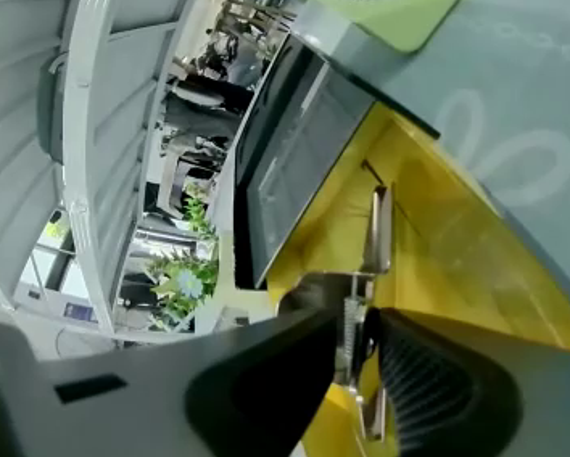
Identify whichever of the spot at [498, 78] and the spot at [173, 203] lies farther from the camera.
the spot at [173, 203]
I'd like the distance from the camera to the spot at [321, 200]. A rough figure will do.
approx. 0.23 m
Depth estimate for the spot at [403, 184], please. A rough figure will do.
approx. 0.16 m
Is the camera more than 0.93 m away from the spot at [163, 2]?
nope
